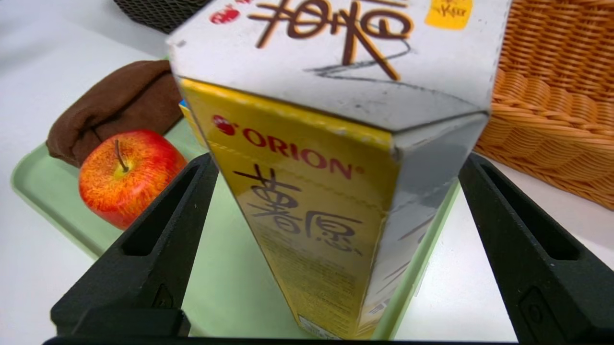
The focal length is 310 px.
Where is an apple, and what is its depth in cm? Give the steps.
Position in the image: (135, 163)
Edges: (91, 209), (160, 135)
Size in the image = sqrt((160 - 91)^2 + (209 - 135)^2) = 101 px
True size ≈ 7.1 cm
Distance = focal length * true size / size in the image = 310 * 7.1 / 101 = 21.8 cm
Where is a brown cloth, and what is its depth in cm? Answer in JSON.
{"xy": [131, 102], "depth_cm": 29.5}
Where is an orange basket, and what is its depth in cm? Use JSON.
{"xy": [549, 132], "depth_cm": 21.0}
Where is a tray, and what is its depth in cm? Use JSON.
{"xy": [235, 307], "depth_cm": 23.0}
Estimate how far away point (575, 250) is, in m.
0.074
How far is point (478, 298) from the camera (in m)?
0.227
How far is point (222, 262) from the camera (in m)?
0.250
